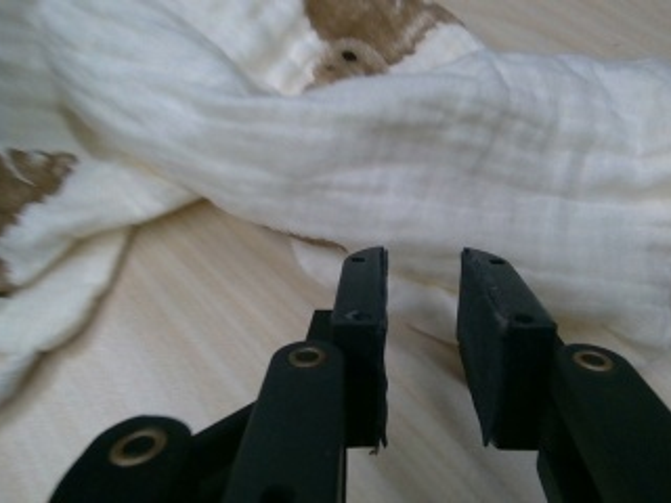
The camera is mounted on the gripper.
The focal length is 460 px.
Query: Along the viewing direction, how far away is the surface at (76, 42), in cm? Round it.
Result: The depth is 15 centimeters.
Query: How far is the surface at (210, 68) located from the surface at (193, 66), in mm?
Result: Around 8 millimeters, point to point.
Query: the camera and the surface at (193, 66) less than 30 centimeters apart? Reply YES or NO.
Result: YES.
